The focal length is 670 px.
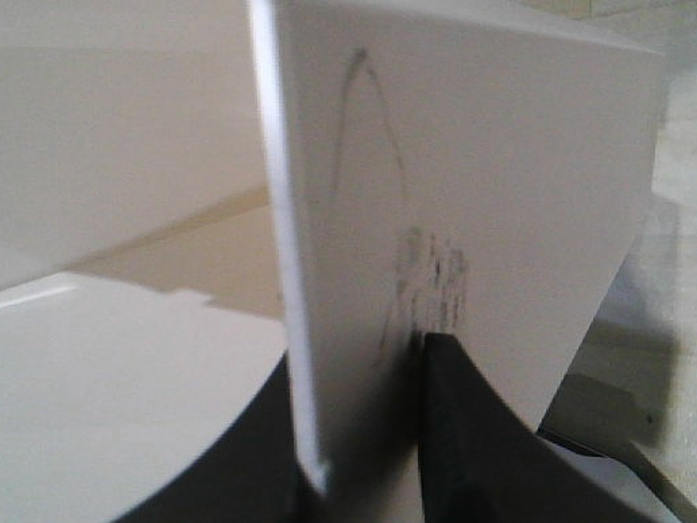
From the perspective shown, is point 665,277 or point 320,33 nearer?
point 320,33

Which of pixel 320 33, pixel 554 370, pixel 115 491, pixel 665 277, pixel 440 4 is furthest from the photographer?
pixel 665 277

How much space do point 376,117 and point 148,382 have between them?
0.845ft

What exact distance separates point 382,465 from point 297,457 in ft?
0.120

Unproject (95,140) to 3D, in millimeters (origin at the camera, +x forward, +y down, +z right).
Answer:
(376, -68, -141)

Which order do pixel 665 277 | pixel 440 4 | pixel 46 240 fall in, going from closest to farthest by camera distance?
1. pixel 440 4
2. pixel 46 240
3. pixel 665 277

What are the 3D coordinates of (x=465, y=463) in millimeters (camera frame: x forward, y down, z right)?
(79, 23, 14)

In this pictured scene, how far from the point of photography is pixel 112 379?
335 mm

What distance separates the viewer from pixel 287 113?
78 millimetres

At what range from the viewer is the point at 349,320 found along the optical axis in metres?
0.099

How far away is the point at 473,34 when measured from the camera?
0.123 metres

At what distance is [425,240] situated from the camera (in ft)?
0.395

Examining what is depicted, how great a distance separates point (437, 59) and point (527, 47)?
0.047 meters

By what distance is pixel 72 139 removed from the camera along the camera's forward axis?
370 mm

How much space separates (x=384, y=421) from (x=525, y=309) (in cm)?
9.0

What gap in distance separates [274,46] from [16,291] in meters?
0.404

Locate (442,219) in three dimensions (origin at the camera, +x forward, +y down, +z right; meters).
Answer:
(0.127, -0.008, 0.018)

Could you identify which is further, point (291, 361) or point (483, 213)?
point (483, 213)

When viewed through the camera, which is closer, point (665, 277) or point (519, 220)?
point (519, 220)

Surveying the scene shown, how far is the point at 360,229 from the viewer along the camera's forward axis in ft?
0.325

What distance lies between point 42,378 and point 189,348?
7.4cm

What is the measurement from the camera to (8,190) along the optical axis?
378 mm

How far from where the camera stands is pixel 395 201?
109 millimetres
